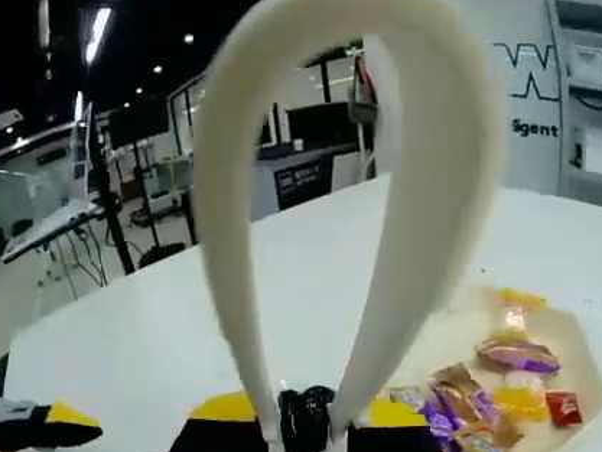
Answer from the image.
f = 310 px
- Which one is closer to the lens, the point at (407, 425) or the point at (70, 262), in this image?
= point at (407, 425)
- Is the point at (169, 436) more in the foreground than the point at (557, 192)?
= yes
- Work out how far the point at (345, 299) is from the camera's viewpoint. (in centimetres) Round it.
= 37
- Report the depth value at the point at (331, 145). (in centimetres) Round it.
= 241
